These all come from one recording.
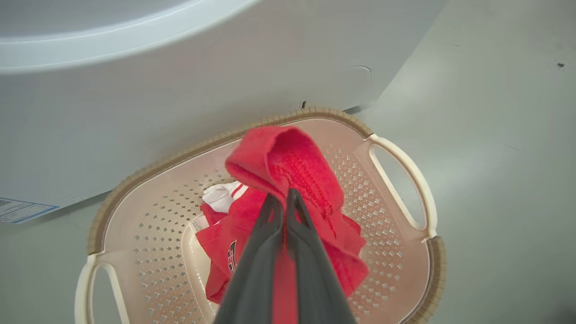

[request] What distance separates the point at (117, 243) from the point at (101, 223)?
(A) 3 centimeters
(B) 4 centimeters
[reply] (A)
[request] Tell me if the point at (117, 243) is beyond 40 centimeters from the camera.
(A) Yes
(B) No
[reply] (B)
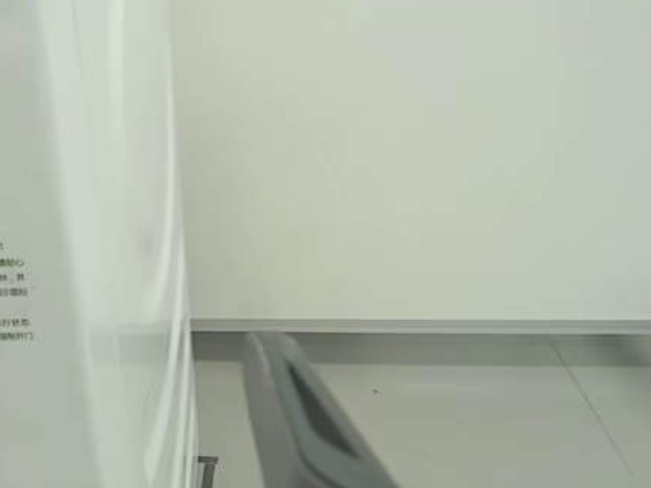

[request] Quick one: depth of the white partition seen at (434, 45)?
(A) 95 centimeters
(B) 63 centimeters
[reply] (A)
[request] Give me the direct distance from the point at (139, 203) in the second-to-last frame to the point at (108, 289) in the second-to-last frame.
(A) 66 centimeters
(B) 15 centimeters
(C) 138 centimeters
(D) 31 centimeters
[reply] (B)
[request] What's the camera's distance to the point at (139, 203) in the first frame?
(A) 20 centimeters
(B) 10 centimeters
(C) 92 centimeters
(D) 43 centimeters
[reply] (A)
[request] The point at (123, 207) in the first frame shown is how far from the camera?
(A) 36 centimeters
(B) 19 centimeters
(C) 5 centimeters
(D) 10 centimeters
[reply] (B)
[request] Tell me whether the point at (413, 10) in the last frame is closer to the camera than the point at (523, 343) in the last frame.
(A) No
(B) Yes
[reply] (B)
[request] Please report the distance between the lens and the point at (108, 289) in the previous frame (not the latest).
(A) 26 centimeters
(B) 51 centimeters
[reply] (A)
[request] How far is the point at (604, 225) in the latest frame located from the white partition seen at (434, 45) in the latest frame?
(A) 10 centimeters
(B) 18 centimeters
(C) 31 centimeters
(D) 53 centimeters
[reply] (C)
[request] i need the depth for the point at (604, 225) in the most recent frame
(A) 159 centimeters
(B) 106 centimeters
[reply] (B)
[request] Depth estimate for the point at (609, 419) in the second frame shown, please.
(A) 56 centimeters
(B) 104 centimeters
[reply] (B)
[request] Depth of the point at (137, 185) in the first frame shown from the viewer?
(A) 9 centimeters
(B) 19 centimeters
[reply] (B)
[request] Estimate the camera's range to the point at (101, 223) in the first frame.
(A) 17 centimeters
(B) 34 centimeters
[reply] (A)
